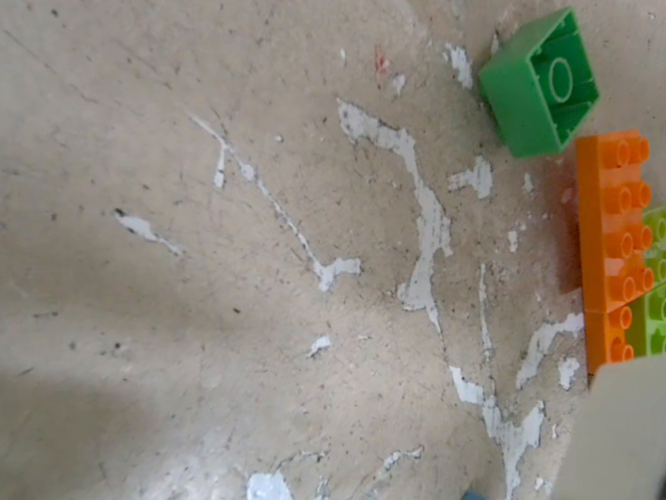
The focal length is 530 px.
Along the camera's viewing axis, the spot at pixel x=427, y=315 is 169 millimetres out.
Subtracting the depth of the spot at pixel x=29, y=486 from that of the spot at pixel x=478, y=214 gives 76 millimetres.
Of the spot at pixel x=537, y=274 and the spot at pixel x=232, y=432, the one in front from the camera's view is the spot at pixel x=232, y=432.
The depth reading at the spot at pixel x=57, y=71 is 111 millimetres.
